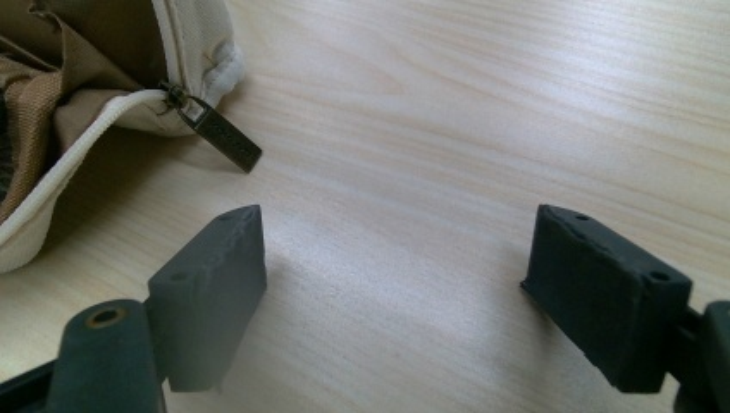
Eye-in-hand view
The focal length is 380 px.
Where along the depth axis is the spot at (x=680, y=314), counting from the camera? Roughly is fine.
6 cm
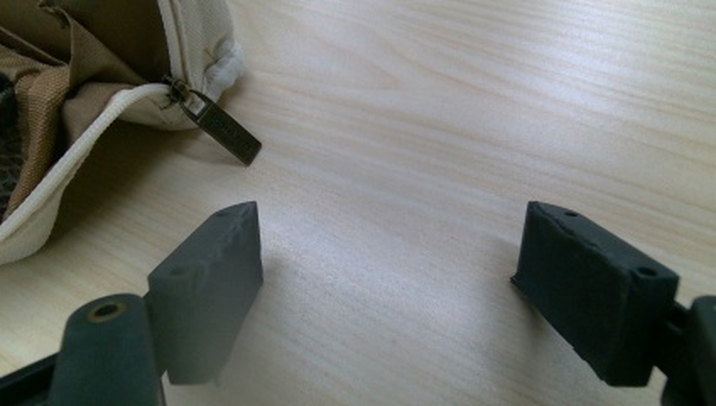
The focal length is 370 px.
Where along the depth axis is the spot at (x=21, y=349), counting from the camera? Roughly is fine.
10 cm
